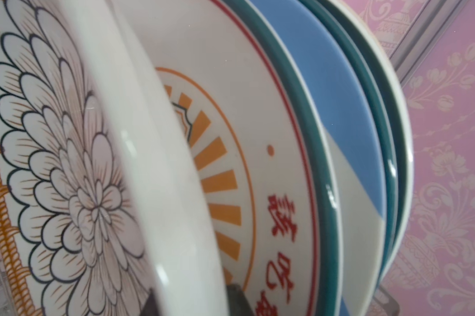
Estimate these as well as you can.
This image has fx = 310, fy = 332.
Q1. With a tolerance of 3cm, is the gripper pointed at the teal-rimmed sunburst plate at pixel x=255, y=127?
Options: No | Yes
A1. No

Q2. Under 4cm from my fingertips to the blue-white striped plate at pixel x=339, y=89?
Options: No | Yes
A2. No

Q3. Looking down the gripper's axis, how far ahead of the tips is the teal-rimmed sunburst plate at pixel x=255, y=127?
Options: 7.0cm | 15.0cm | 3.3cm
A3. 3.3cm

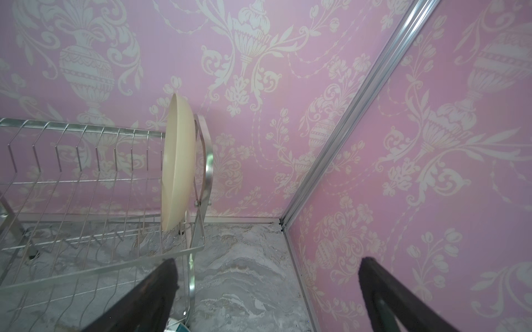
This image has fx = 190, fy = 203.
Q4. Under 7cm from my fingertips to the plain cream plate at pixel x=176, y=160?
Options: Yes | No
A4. No

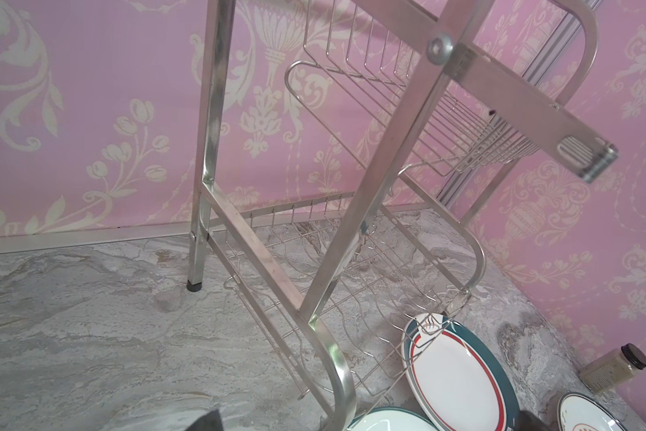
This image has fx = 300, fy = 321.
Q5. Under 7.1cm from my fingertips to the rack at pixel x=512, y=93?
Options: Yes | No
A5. No

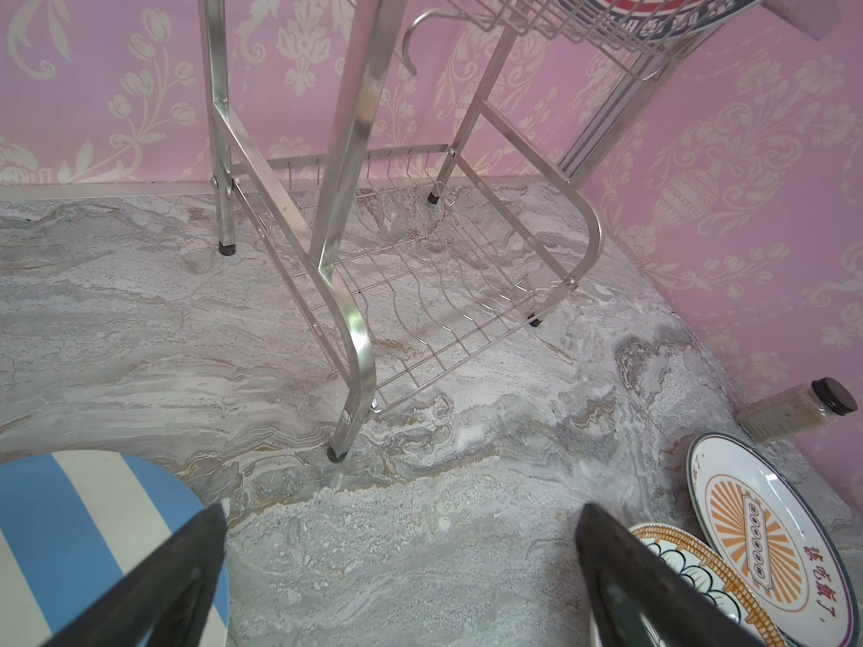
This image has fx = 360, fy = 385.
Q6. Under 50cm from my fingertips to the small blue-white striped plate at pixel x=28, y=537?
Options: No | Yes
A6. Yes

